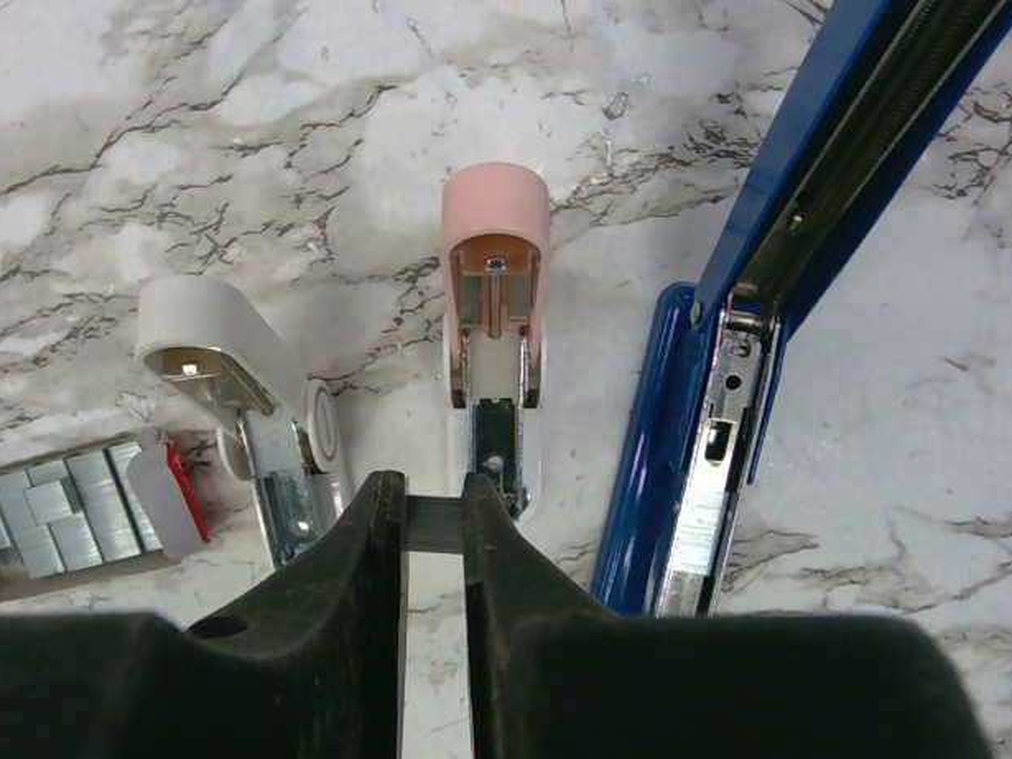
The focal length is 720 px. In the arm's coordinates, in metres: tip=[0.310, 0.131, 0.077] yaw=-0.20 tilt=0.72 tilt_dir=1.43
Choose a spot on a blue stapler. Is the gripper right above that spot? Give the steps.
Blue stapler: pixel (900, 50)
Where the gripper would land: (456, 429)
Gap right in the picture ≈ 0.081 m
Gap up in the picture ≈ 0.081 m
Picture right, in the arm's axes = (cos(yaw), sin(yaw)) = (cos(-0.20), sin(-0.20)) = (0.980, -0.199)
Picture up, in the arm's axes = (-sin(yaw), cos(yaw)) = (0.199, 0.980)
Move = gap right × picture right + gap up × picture up = 0.081 × (0.980, -0.199) + 0.081 × (0.199, 0.980) = (0.095, 0.063) m
New position = tip + move = (0.310, 0.131) + (0.095, 0.063) = (0.405, 0.194) m
Distance to move = √(0.095² + 0.063²) = 0.114 m
Lined up (within 0.02 m)? 0.114 ≥ 0.02, so no
